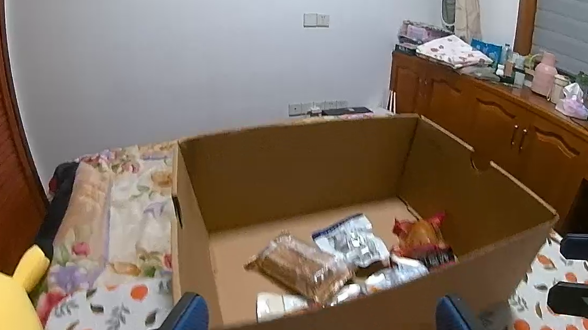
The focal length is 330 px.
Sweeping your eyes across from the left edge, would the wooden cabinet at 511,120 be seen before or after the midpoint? After
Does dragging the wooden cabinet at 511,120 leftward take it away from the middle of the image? No
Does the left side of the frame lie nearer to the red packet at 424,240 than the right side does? No
